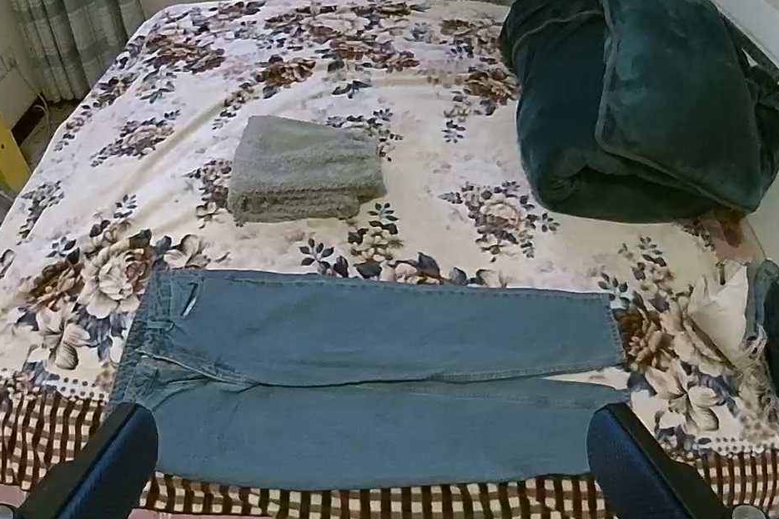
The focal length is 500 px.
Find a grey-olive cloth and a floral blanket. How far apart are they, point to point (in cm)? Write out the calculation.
Grey-olive cloth: pixel (290, 168), depth ≈ 95.6 cm
Floral blanket: pixel (123, 199), depth ≈ 100.4 cm
Offset across the image ≈ 39.7 cm
Depth offset = 100.4 - 95.6 = 4.8 cm
Straight-line distance = sqrt(offset across the image^2 + depth offset^2) = sqrt(39.7^2 + 4.8^2) = 40.0 cm
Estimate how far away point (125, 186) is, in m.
1.030
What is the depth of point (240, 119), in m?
1.180
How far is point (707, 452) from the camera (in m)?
0.677
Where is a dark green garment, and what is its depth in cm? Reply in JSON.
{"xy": [642, 115], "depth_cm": 86.6}
